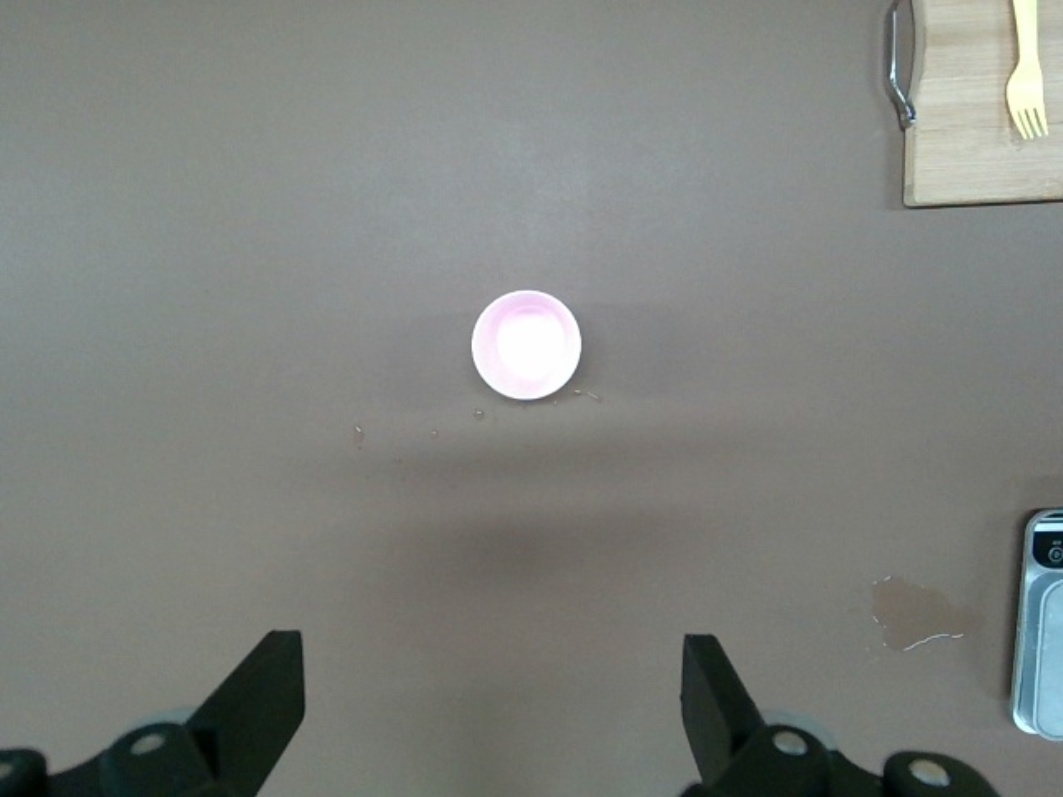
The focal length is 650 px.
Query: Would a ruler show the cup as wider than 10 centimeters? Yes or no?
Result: no
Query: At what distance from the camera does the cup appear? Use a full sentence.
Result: From where the picture was taken, the cup is about 52.5 centimeters away.
